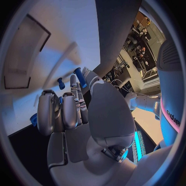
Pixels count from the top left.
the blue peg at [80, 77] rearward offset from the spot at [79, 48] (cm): 4
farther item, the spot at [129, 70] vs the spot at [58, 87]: spot at [129, 70]
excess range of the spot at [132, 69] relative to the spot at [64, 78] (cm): 214
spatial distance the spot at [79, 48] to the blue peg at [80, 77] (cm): 6
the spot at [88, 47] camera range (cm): 10
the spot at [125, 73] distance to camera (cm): 120
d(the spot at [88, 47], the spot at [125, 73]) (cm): 148
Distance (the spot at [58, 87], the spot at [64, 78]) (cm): 3
